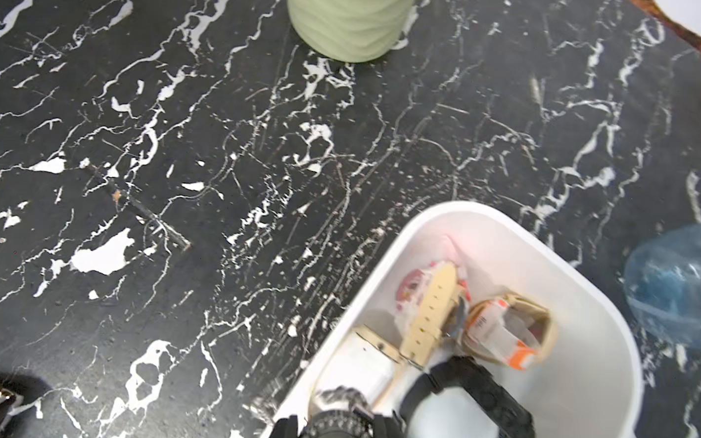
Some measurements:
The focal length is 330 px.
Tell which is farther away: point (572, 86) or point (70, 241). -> Point (572, 86).
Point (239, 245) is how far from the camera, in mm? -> Around 242 millimetres.
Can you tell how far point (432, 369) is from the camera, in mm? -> Around 224 millimetres.
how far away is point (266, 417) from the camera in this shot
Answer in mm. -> Around 216 millimetres.
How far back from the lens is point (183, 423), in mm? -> Around 206 millimetres.
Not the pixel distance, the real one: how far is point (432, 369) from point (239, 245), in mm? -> Around 159 millimetres.
